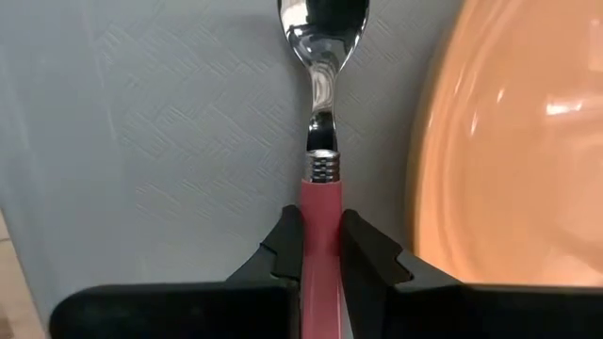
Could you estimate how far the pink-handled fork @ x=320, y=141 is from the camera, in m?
0.10

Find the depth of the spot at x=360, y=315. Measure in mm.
81

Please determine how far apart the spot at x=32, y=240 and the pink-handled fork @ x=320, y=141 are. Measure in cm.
10

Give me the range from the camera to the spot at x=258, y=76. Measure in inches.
4

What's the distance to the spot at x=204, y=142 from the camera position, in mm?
101

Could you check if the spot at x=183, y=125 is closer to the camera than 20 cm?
yes

